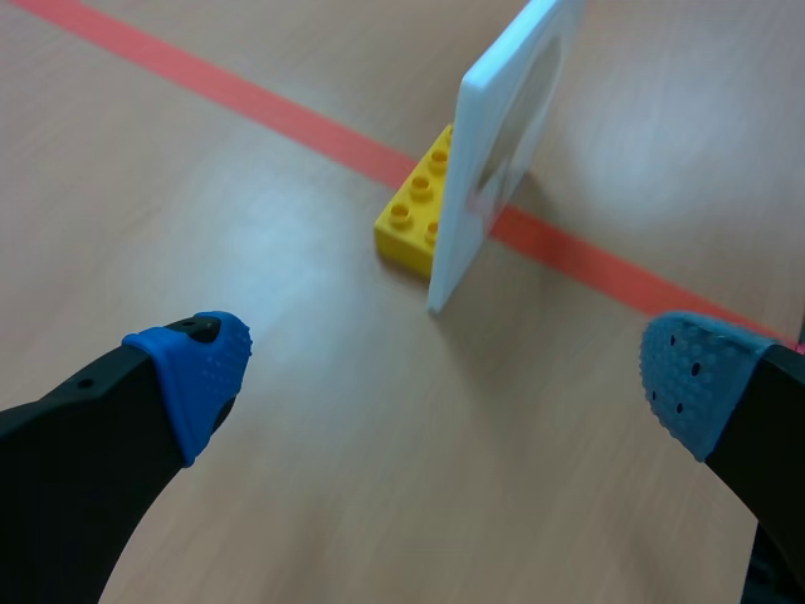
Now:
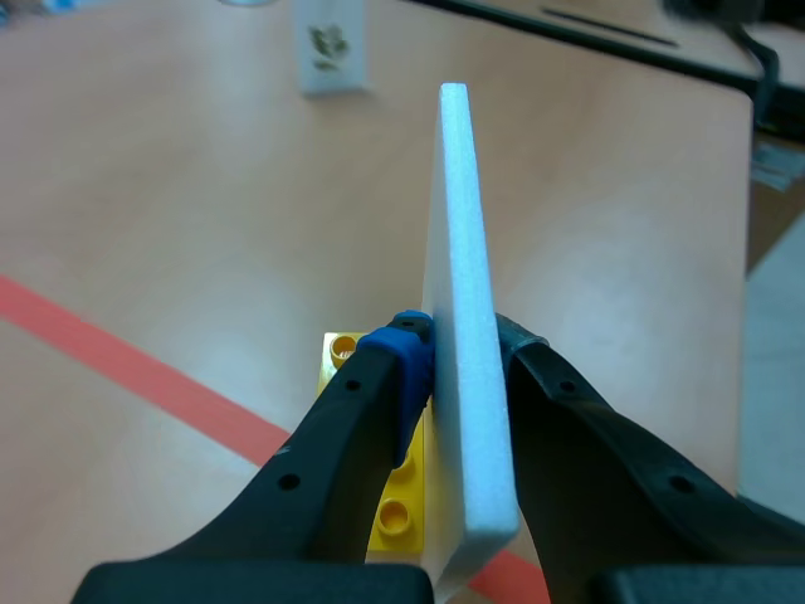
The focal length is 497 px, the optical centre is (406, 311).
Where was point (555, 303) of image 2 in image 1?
[633, 44]
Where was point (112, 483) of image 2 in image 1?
[185, 195]
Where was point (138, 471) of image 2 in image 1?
[209, 185]
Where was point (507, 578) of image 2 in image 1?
[580, 282]
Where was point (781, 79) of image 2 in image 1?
out of view
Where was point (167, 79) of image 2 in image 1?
out of view
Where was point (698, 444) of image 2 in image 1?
[780, 179]
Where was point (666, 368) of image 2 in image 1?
[752, 109]
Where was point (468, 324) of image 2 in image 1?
moved
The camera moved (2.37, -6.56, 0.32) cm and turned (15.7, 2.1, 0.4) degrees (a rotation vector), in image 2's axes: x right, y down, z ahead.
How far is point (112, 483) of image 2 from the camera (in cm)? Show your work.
Match in image 1: (185, 195)
Lens distortion: small
With the camera's turn undone = (185, 195) rotated by (-15.7, -2.1, -0.4) degrees = (168, 334)
Disparity in y = 334 − 483 = -149 px
Pixels from centre = 334 − 311 = 23 px
Depth = (focal length × move down − pixels from centre × move ahead) / disparity = (497 × (-6.56) − 23 × 0.32) / (-149) = (-3260.32 − 7.36) / (-149) = -3267.68 / (-149) = 21.9 cm
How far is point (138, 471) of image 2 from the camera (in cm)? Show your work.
Match in image 1: (209, 185)
Lens distortion: small
With the camera's turn undone = (209, 185) rotated by (-15.7, -2.1, -0.4) degrees = (193, 324)
Disparity in y = 324 − 471 = -147 px
Pixels from centre = 324 − 311 = 13 px
Depth = (focal length × move down − pixels from centre × move ahead) / disparity = (497 × (-6.56) − 13 × 0.32) / (-147) = (-3260.32 − 4.16) / (-147) = -3264.48 / (-147) = 22.2 cm
